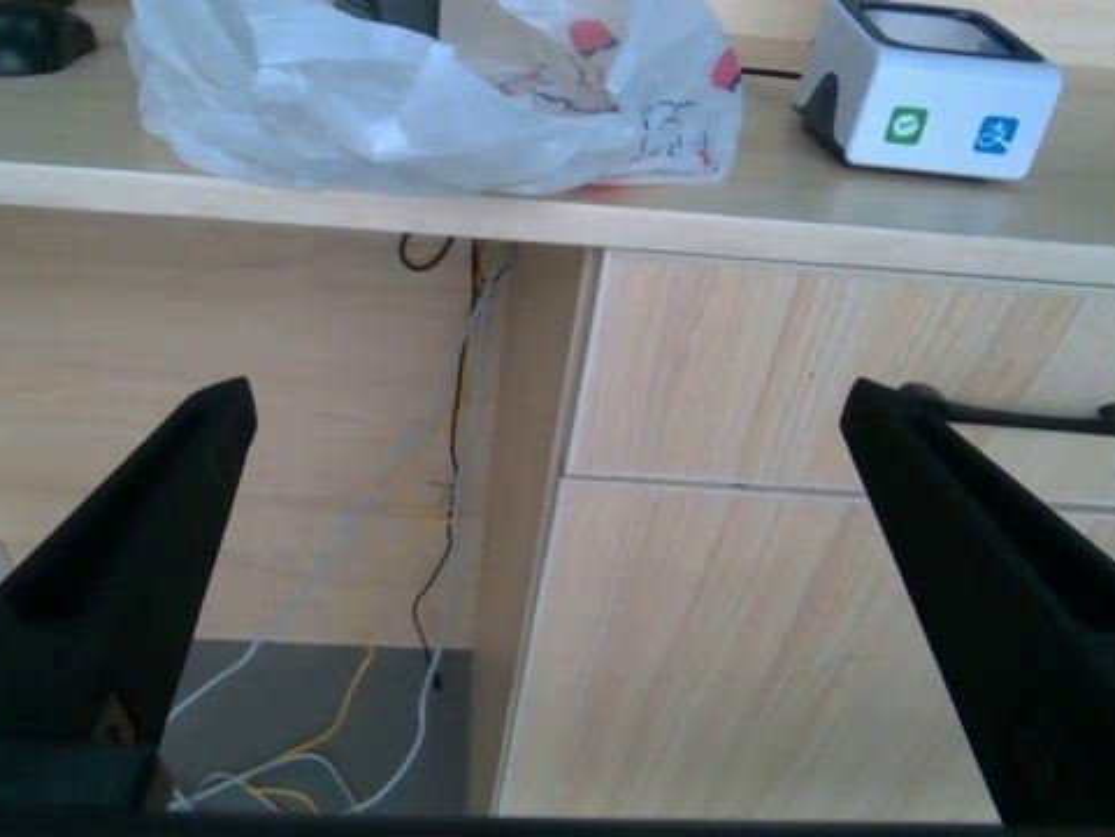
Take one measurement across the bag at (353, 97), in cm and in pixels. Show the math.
Physical size ≈ 28.1 cm
Edges: (140, 97), (742, 97)
Apparent size = 742 - 140 = 602 px
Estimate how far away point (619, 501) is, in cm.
45.2
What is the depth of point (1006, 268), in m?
0.35
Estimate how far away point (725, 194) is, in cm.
35.2
